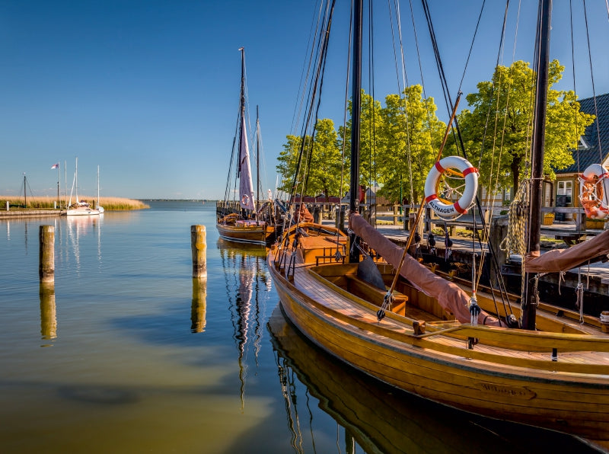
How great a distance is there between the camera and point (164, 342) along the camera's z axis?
1039 centimetres

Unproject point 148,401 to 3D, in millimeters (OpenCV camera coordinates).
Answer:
(-2814, 3142, 7258)

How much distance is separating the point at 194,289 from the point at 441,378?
40.4 feet

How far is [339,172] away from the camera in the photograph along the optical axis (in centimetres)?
4144

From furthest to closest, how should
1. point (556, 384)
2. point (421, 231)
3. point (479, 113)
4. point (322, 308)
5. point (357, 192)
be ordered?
point (479, 113) > point (421, 231) > point (357, 192) > point (322, 308) > point (556, 384)

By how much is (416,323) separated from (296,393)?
2.96 meters

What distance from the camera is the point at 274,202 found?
31.2m

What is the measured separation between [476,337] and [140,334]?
8569 millimetres

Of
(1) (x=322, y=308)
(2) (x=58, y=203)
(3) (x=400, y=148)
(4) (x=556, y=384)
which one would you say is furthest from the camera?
(2) (x=58, y=203)

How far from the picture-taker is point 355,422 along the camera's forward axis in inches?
268

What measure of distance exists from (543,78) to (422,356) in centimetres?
496

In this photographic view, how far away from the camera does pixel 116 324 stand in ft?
38.7

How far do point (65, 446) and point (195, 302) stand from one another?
883 centimetres

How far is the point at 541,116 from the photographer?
6.70 metres

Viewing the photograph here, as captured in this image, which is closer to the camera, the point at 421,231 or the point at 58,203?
the point at 421,231

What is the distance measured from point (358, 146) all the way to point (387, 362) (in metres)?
6.87

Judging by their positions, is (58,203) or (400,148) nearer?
(400,148)

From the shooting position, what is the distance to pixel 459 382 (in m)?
5.91

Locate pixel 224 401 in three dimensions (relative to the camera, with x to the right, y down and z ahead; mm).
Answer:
(-1449, 3181, 7348)

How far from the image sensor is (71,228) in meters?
44.8

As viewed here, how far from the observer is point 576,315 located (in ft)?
23.9

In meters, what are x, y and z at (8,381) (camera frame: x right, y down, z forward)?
(-5.84, 3.04, 7.97)
